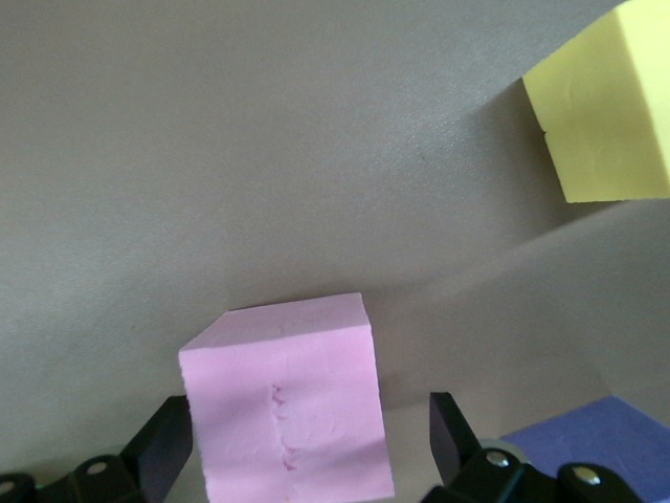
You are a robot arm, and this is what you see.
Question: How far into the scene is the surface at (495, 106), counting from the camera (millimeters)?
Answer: From the lens, the surface at (495, 106) is about 182 millimeters away.

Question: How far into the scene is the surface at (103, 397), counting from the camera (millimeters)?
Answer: From the lens, the surface at (103, 397) is about 192 millimeters away.

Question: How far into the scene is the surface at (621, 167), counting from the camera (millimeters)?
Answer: From the lens, the surface at (621, 167) is about 142 millimeters away.

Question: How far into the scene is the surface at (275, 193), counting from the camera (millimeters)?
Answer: From the lens, the surface at (275, 193) is about 185 millimeters away.

